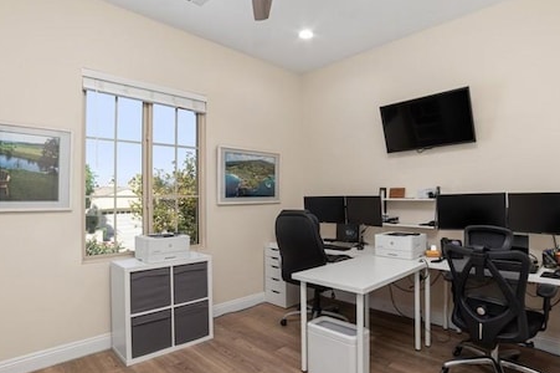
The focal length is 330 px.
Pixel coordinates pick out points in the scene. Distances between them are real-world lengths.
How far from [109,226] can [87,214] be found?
22 cm

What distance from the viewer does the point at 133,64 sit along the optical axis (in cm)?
318

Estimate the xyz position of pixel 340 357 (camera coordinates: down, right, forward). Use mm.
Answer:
(1182, 420, 2218)

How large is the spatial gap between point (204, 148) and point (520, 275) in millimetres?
3016

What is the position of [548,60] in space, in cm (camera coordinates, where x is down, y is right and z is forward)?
(-104, 223, 279)

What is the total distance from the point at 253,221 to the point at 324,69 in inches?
88.4

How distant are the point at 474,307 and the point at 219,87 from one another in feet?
10.6

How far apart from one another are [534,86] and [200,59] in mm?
3193

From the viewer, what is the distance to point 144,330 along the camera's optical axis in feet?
8.77

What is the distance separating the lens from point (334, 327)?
7.99 feet

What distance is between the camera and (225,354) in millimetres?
2750

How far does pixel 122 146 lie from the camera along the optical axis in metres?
3.15

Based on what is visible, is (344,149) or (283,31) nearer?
(283,31)

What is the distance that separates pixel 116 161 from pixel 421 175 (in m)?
3.06

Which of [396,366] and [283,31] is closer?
[396,366]

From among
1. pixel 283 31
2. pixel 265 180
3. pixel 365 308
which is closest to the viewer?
pixel 365 308

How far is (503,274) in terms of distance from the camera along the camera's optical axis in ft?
6.72

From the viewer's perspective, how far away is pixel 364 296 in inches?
86.0

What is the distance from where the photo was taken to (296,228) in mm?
3042

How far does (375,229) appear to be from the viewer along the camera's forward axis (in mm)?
3881

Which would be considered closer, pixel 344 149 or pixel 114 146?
pixel 114 146

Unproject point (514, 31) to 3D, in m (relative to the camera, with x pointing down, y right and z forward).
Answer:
(-1.35, 2.06, 2.97)

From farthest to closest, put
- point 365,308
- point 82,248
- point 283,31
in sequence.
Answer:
1. point 283,31
2. point 82,248
3. point 365,308
